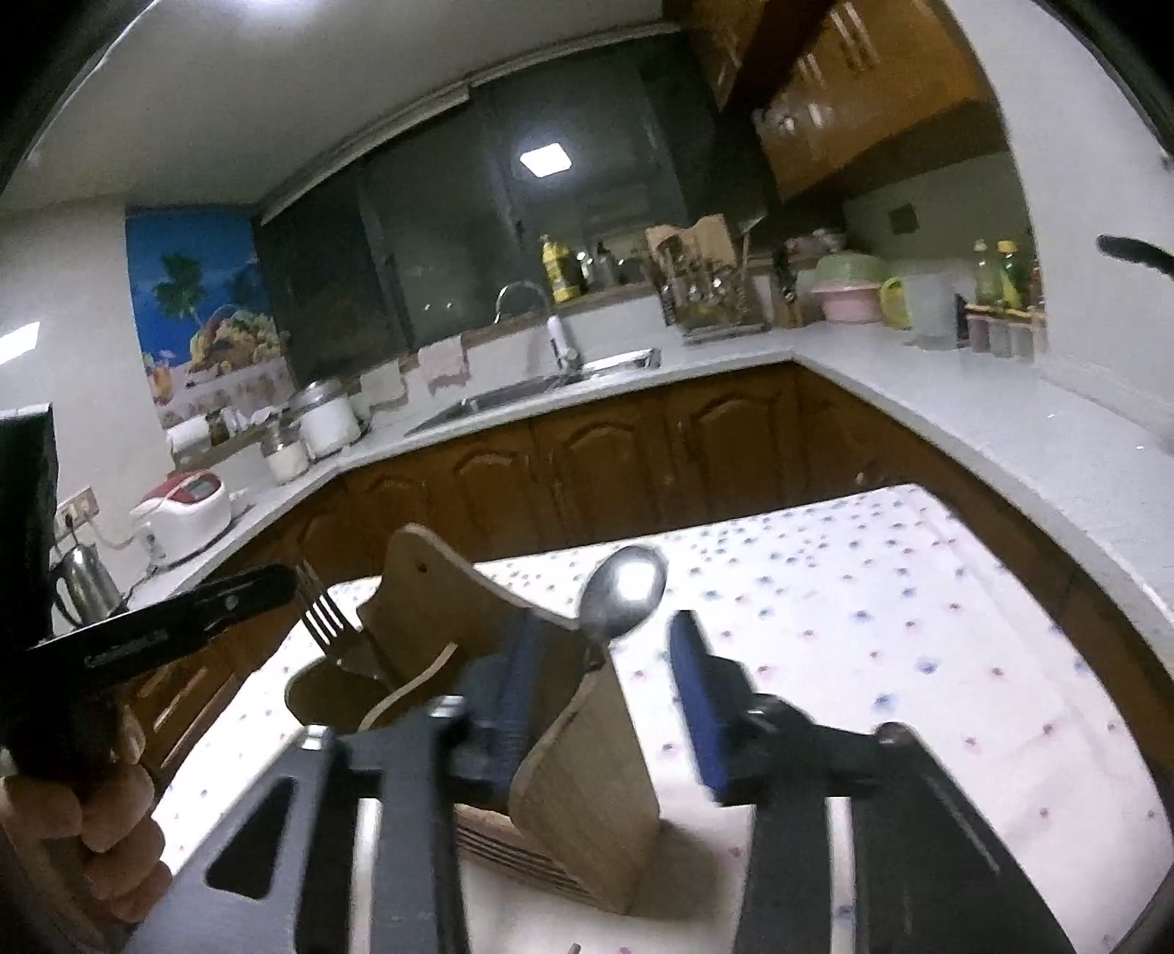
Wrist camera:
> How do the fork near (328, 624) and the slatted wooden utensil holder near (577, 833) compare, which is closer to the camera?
The slatted wooden utensil holder
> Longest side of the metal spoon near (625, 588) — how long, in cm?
3.8 centimetres
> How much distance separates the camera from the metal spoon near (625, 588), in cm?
15.0 centimetres
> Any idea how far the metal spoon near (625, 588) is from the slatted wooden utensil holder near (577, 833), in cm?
8.7 centimetres
